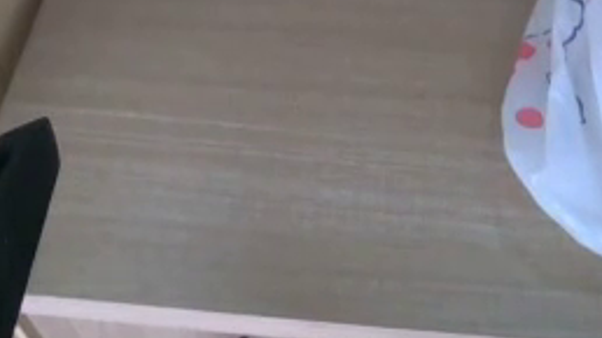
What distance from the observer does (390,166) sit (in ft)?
1.539

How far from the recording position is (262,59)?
0.514 metres

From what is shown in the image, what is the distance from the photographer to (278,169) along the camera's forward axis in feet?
1.524

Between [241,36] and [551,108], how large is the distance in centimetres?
20.7

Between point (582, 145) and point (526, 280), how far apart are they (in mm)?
79

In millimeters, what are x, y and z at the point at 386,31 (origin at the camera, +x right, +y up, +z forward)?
(57, 93, 532)

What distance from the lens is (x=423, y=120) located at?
0.490 m

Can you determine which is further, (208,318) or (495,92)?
(495,92)

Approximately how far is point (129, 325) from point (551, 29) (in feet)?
1.007

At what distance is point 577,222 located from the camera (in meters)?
0.411

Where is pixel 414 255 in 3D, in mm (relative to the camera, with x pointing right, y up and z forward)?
(62, -48, 435)

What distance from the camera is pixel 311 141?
477 millimetres

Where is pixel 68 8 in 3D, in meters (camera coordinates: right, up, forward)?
(-0.161, 0.111, 0.534)

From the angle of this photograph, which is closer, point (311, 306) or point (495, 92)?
point (311, 306)

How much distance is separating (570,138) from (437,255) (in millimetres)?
96

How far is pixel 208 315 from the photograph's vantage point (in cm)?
41.3

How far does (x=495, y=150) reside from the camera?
1.572 feet

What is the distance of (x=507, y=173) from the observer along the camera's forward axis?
47.0 cm

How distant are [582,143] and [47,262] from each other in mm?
298

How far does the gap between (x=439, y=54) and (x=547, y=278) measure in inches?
6.68
